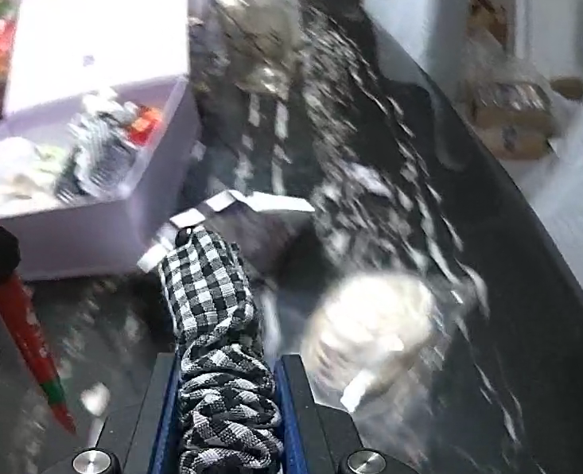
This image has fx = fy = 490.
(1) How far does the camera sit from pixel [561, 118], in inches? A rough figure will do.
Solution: 63
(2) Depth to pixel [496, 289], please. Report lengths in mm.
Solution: 265
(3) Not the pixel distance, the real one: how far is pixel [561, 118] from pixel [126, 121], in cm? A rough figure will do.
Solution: 171
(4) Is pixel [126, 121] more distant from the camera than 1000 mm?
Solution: No
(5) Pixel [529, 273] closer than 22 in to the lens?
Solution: Yes
